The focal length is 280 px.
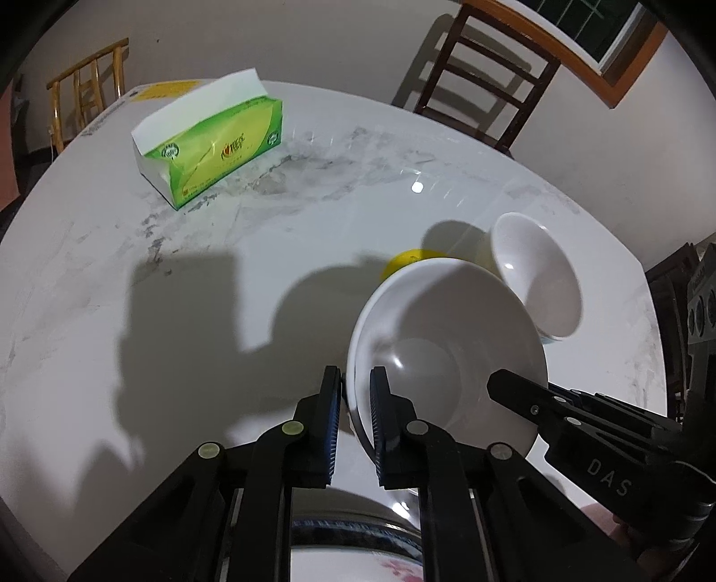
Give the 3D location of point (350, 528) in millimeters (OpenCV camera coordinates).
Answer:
(-3, 123, 115)

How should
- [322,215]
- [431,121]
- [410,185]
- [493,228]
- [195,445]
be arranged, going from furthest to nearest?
[431,121]
[410,185]
[322,215]
[493,228]
[195,445]

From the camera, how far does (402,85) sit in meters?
0.720

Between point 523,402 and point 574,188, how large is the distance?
1349 millimetres

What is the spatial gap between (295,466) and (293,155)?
0.281 metres

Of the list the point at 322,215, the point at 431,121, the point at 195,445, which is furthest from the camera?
the point at 431,121

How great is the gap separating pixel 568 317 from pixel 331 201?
23.8 cm

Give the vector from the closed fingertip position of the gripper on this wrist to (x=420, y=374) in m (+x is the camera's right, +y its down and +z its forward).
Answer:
(0.041, 0.010, 0.039)

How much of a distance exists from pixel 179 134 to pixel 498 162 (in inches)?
17.03

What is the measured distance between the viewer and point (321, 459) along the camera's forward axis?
2.80 inches

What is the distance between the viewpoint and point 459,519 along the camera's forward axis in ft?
0.143

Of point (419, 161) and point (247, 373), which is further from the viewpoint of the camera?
point (419, 161)

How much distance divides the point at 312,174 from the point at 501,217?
7.05 inches

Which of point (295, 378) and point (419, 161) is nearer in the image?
point (295, 378)

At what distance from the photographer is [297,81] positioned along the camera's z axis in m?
0.722

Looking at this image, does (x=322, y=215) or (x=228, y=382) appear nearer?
(x=228, y=382)

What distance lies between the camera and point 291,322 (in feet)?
0.615

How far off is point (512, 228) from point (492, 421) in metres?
0.162

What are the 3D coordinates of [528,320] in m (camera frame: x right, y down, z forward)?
(0.098, 0.009, 0.136)

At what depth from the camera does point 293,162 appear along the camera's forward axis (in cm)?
25.1

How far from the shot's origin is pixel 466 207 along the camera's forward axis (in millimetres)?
282

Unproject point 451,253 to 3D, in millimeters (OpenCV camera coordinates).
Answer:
(90, -48, 247)

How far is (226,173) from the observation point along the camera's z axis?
0.220 meters

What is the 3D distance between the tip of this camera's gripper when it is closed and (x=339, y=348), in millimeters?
59

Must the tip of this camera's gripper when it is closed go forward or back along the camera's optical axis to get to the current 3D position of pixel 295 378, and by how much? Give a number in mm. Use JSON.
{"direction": "forward", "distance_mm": 42}

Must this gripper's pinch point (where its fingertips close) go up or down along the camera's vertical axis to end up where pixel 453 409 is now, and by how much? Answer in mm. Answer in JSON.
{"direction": "down", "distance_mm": 34}

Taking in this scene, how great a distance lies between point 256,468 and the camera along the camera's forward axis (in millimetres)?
60
